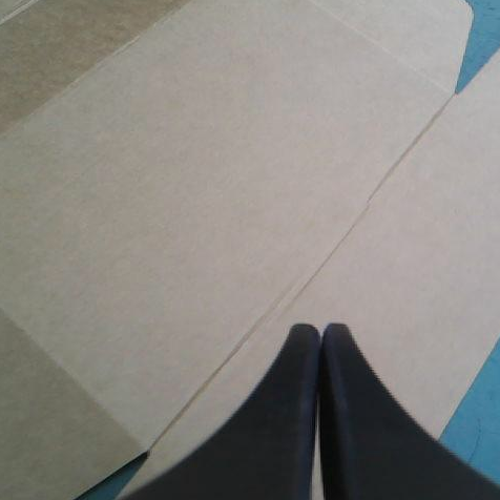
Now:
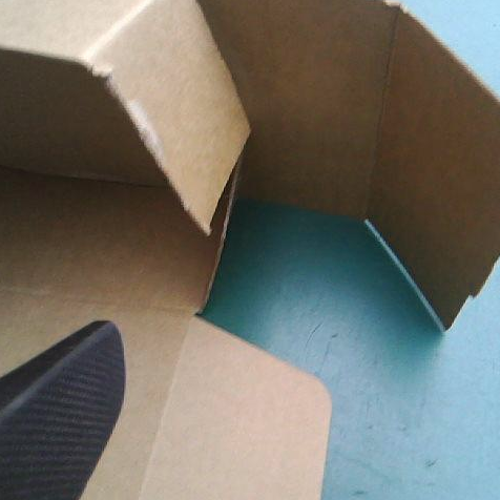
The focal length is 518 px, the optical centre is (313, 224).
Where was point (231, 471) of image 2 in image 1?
[219, 294]
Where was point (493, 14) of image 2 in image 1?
out of view
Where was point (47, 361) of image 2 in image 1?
on the gripper
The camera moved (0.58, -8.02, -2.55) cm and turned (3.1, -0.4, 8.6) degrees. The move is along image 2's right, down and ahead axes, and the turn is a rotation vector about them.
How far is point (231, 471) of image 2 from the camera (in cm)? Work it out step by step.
Match in image 1: (219, 294)
Lens distortion: small
Without the rotation = (219, 294) rotated by (-3.1, 0.4, -8.6) degrees = (236, 336)
Shift in y = 336 − 471 = -135 px
Pixels from centre = 336 − 224 = 112 px
Depth = (focal length × move down − pixels from centre × move ahead) / shift = (518 × (-8.02) − 112 × (-2.55)) / (-135) = (-4154.36 − (-285.6)) / (-135) = -3868.76 / (-135) = 28.7 cm
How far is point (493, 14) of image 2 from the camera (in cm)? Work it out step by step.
Match in image 1: out of view, so can't triangulate
Depth by eye ≈ 52.0 cm
